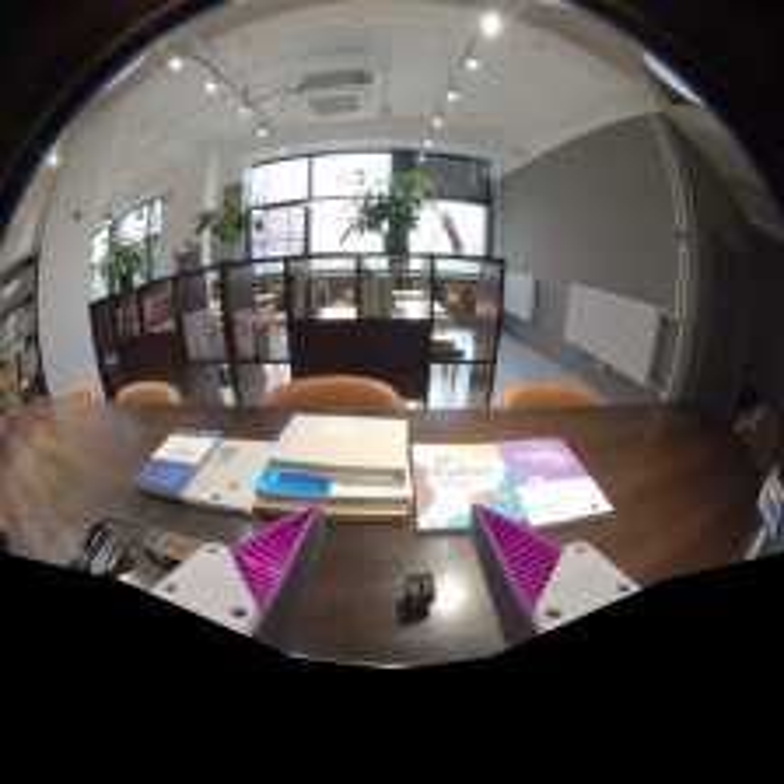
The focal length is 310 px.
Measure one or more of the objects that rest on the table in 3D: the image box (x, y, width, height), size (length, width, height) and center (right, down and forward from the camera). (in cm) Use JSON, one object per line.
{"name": "small black device", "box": [406, 574, 28, 35], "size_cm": [4.2, 3.2, 4.9], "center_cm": [3.6, 26.6, 33.7]}

